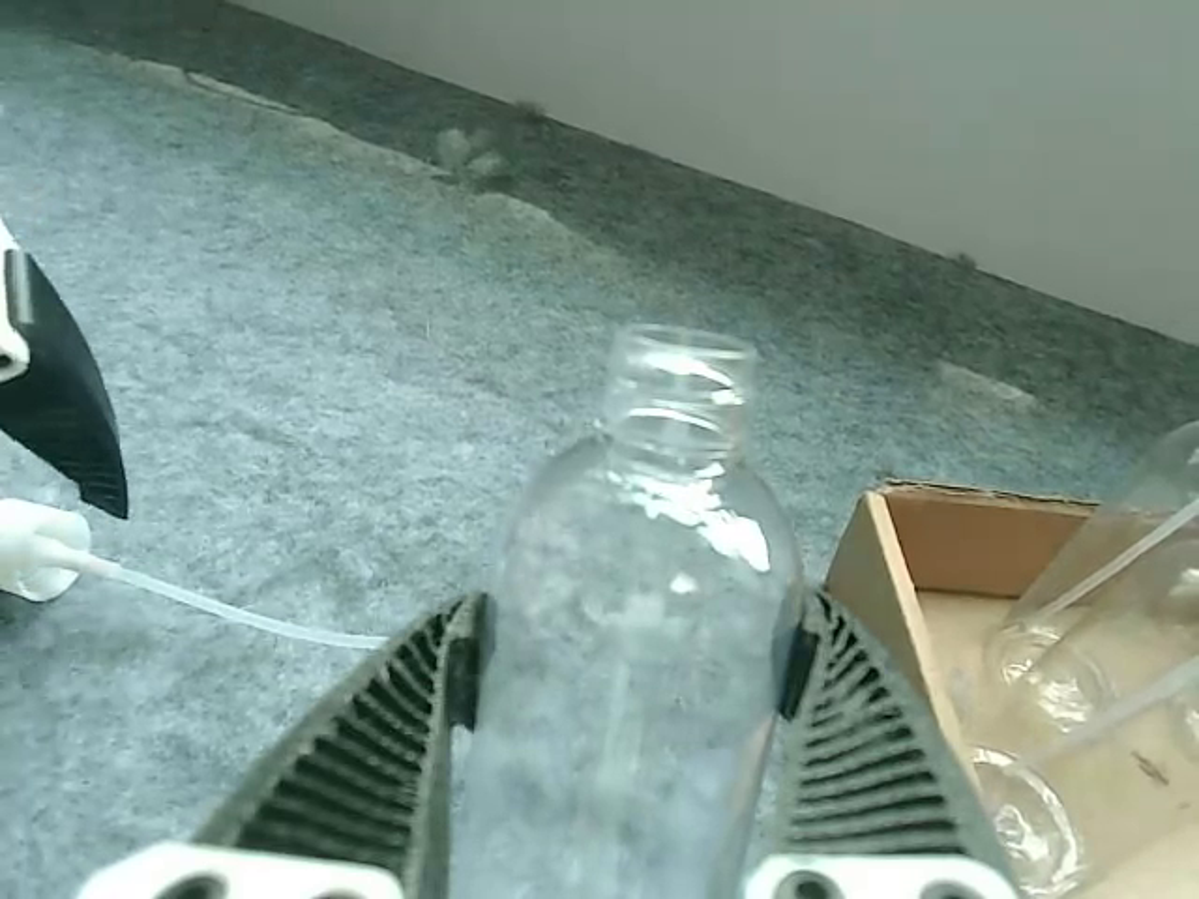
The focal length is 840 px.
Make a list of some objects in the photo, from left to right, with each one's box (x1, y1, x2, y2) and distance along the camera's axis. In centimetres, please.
- white pump dispenser: [0, 498, 384, 650]; 21.7 cm
- cardboard box: [826, 483, 1199, 899]; 25.8 cm

